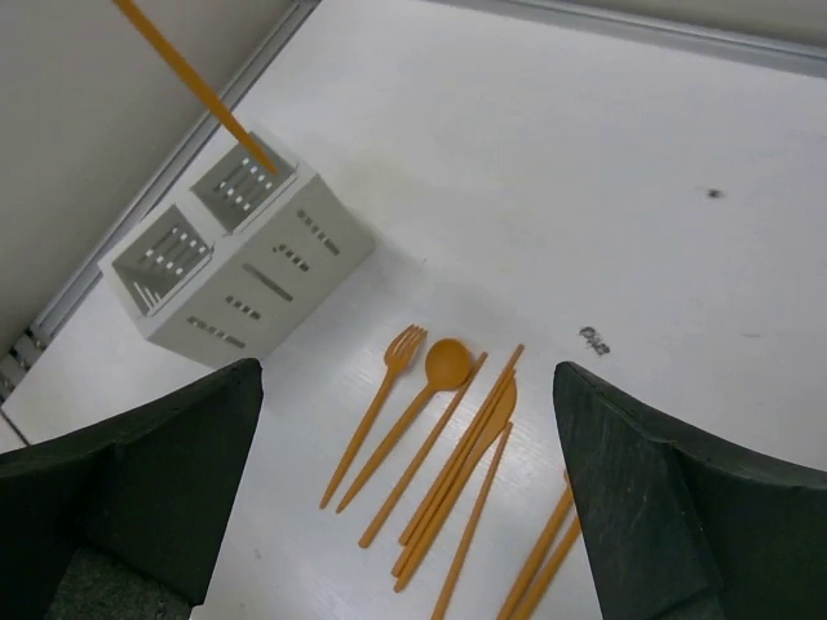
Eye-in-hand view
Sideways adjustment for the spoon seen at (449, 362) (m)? right by 0.025 m
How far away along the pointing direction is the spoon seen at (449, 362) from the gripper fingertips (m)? about 0.162 m
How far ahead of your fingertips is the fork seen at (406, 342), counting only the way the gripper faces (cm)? about 18.9 cm
